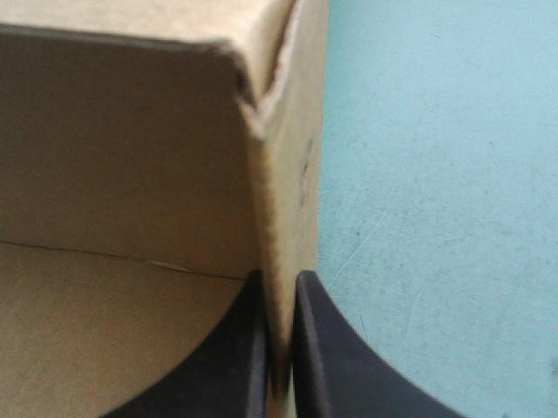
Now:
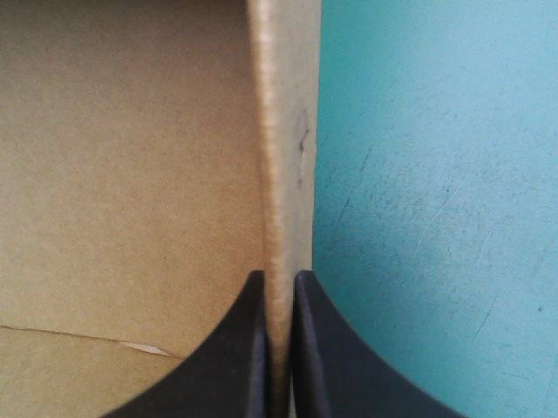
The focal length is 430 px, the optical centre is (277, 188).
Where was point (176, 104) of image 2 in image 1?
out of view
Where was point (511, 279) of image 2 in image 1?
[455, 368]
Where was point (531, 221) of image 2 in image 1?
[471, 279]
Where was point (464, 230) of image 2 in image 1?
[381, 290]
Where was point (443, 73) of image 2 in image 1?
[347, 99]
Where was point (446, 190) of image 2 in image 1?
[355, 233]
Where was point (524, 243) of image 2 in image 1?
[466, 310]
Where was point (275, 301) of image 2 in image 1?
moved
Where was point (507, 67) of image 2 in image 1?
[420, 99]
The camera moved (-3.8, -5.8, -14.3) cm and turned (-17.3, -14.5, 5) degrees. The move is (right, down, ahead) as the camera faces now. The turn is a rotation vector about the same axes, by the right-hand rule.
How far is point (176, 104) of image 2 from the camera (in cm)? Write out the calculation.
In image 1: out of view, so can't triangulate
Estimated depth ≈ 17.0 cm
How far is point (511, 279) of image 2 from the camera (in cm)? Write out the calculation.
In image 1: (455, 368)
Lens distortion: small
With the camera's turn undone = (455, 368) rotated by (17.3, 14.5, -5) degrees = (592, 222)
Shift in x = 592 − 511 = 81 px
Pixels from centre = 592 − 277 = 315 px
Depth = (focal length × move right − pixels from centre × move ahead) ÷ shift = (430 × (-3.8) − 315 × (-14.3)) ÷ 81 = (-1634 − (-4504.5)) ÷ 81 = 2870.5 ÷ 81 = 35.4 cm
